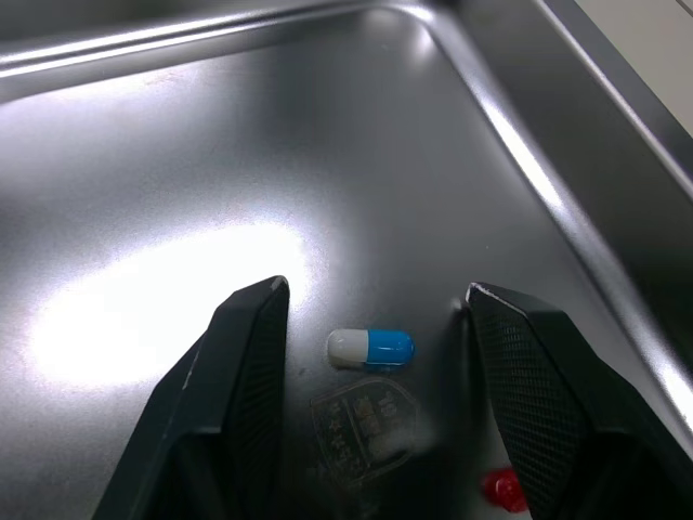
What's the distance to point (41, 218) from the camera position?
10.4 centimeters.
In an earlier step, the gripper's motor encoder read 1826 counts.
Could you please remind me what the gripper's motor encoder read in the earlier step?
1826 counts
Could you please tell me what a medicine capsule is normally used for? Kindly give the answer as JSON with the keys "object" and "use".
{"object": "medicine capsule", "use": "holding a dose of medicine to be swallowed"}
I'm trying to tell which is farther from the camera, point (545, 502) or point (95, 359).
Point (95, 359).
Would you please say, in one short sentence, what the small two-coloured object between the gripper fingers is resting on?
It is resting on the shiny metal surface.
What depth does the camera see the small blue-and-white capsule at (370, 346) at?
9.8 centimeters.
need distance the small blue-and-white capsule at (370, 346) to point (279, 302)
2.3 centimeters.
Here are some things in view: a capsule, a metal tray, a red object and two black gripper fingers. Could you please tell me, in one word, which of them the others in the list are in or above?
Tray
